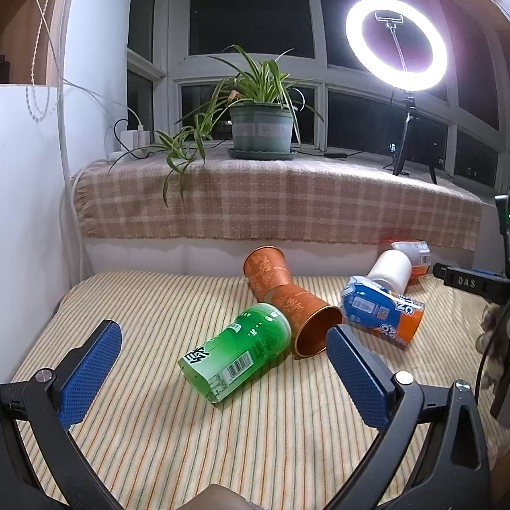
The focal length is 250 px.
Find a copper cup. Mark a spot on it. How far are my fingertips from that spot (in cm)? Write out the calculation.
Where the fingertips would meet: at (221, 319), depth ≈ 13.1 cm
Copper cup: at (265, 269), depth ≈ 35.6 cm
Ahead = object depth - fingertip depth = 35.6 - 13.1 = 22.5 cm
Right of the fingertips ≈ 6.4 cm
Down from the fingertips ≈ -1.4 cm
Straight-line distance = sqrt(ahead^2 + right^2 + down^2) = sqrt(22.5^2 + 6.4^2 + (-1.4)^2) = 23.4 cm
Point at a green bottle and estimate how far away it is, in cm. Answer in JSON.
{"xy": [259, 334], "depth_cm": 23.9}
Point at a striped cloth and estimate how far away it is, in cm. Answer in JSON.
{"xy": [288, 438], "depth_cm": 18.1}
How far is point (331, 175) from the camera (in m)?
0.368
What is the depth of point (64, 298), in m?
0.384
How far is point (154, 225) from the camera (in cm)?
43.7
